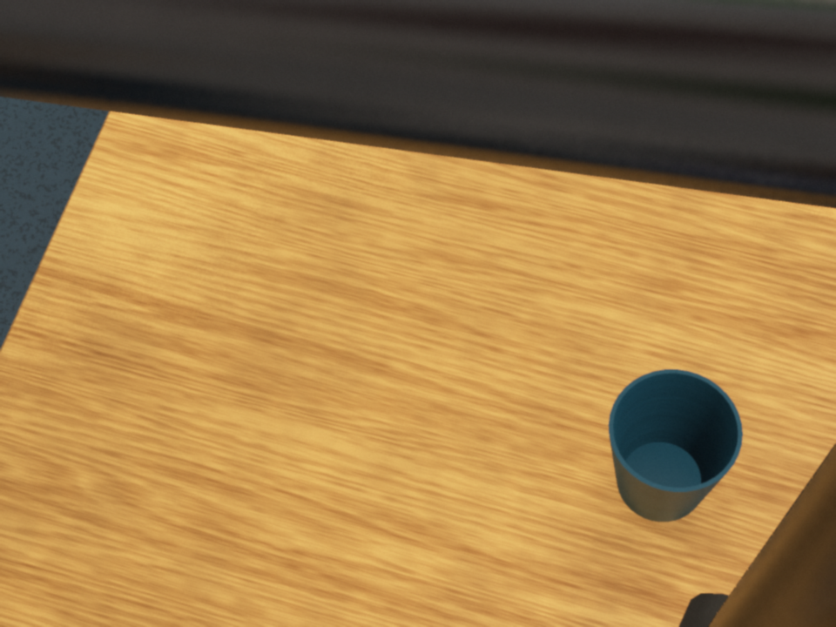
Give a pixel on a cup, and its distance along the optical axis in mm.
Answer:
[671,441], 1274 mm

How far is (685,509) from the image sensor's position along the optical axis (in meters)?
1.23

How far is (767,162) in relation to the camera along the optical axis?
51.8 cm

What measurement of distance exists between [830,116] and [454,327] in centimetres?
83.0

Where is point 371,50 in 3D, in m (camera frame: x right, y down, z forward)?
(-0.015, -0.083, 0.572)

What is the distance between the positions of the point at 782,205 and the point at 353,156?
1.073ft

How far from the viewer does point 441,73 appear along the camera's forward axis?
561mm

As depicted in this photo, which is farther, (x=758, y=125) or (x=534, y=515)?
(x=534, y=515)

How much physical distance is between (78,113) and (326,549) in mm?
1114

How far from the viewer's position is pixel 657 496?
119.0cm

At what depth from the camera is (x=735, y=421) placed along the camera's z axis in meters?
1.19

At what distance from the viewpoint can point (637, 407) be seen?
1.23 metres

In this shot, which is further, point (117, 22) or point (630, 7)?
point (117, 22)

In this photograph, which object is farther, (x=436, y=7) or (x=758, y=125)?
(x=436, y=7)

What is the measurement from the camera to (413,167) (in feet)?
4.55

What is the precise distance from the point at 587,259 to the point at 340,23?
78.6 centimetres

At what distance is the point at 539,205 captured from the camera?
4.498ft

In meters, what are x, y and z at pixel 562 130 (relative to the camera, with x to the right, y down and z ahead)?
(0.044, -0.055, 0.547)
